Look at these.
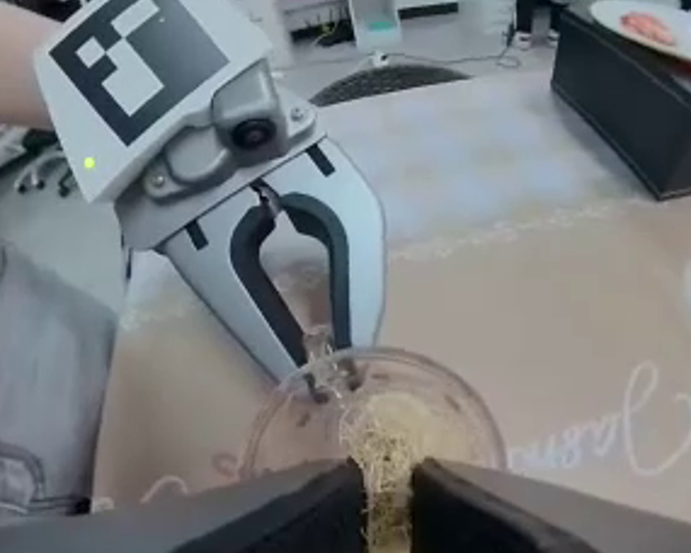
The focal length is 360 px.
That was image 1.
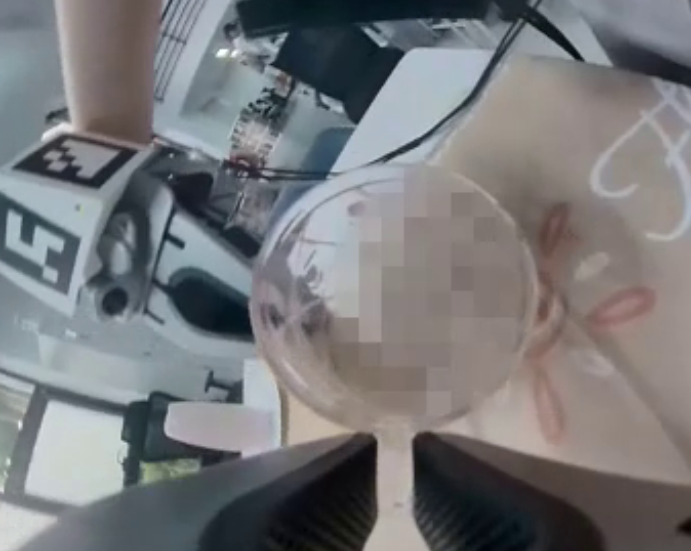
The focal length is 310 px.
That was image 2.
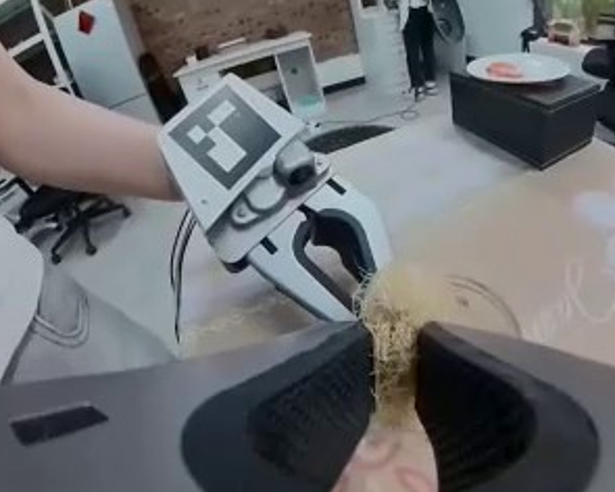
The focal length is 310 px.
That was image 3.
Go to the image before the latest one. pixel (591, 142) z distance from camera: 13.3 cm
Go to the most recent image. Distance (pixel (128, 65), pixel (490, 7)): 332.0 cm
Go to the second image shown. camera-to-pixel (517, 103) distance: 19.0 cm
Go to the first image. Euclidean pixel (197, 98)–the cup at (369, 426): 13.5 cm
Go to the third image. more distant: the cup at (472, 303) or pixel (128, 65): pixel (128, 65)
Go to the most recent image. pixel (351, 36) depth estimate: 275.7 cm
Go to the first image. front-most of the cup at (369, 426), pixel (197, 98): the cup at (369, 426)
